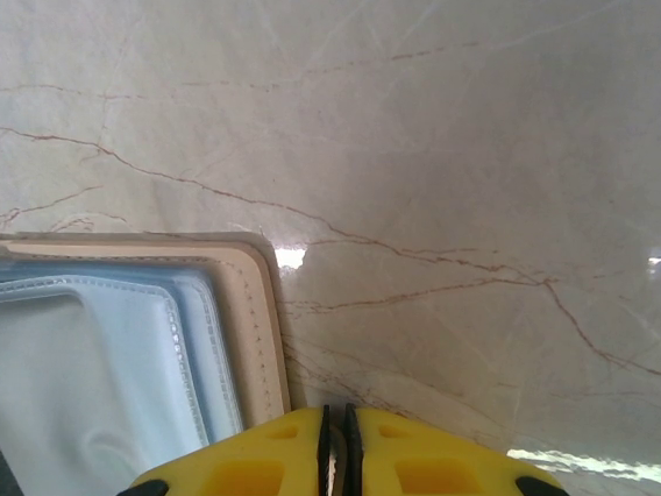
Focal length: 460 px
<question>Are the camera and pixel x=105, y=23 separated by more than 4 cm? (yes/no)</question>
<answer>Yes.</answer>
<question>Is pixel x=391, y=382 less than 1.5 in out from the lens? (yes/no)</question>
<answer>No.</answer>
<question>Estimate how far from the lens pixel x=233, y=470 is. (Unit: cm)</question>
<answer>7.0 cm.</answer>
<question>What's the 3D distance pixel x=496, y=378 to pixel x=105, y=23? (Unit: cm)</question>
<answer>8.5 cm.</answer>
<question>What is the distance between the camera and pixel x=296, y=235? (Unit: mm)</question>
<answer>77 mm.</answer>
